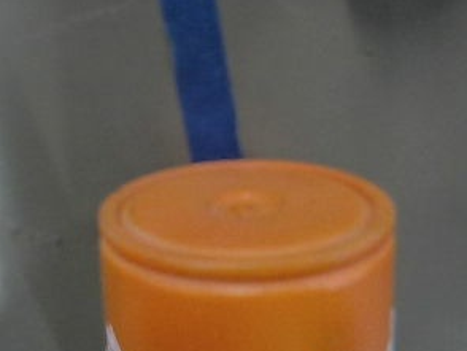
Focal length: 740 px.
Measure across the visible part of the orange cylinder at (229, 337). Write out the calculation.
True span ≈ 4.2 cm
Edge pixels: (107, 337), (391, 337)
Apparent span = 391 - 107 = 284 px
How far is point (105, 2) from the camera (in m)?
0.129
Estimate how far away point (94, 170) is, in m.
0.137
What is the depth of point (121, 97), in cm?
13.4
